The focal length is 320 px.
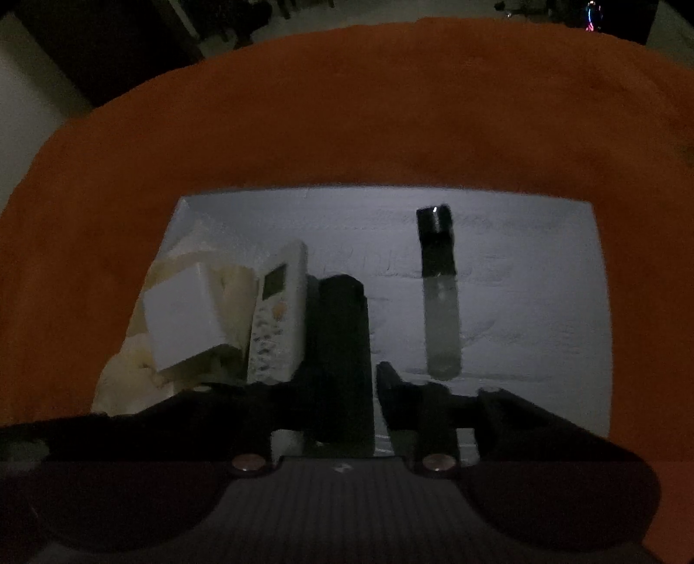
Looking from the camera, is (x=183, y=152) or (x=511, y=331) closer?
(x=511, y=331)

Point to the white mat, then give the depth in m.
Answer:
(520, 244), 0.189 m

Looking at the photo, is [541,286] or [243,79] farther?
[243,79]

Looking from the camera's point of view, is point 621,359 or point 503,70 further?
point 503,70

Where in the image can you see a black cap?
[435,223]

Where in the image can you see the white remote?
(276, 312)

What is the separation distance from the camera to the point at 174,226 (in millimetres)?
270

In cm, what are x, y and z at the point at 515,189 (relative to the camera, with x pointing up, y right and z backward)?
(8.2, 12.2, -20.9)

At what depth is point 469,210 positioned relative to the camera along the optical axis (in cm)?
20.7

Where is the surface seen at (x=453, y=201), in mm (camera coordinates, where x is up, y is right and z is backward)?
(69, 71, -213)

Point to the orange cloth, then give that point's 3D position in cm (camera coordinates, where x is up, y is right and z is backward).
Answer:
(347, 109), at (18.4, -0.4, -27.4)

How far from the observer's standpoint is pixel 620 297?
16.6 cm

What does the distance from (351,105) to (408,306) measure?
213 mm

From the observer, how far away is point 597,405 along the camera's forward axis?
0.477 ft

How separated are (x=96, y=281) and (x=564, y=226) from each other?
44.5 centimetres

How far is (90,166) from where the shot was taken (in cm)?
38.8

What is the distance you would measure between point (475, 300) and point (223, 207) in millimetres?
215

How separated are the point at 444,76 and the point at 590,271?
0.24 meters

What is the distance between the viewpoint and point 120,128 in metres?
0.40

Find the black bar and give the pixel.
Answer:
[343,337]

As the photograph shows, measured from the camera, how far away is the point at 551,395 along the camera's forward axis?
152 mm

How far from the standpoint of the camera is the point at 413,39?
0.999 feet
